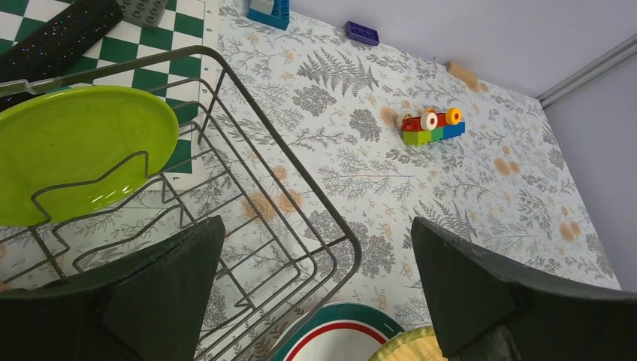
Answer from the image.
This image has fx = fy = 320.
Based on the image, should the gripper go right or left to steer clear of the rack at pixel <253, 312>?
Right
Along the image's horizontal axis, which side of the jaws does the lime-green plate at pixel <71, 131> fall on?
Left
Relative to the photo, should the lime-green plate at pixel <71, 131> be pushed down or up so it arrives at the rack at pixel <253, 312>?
Down
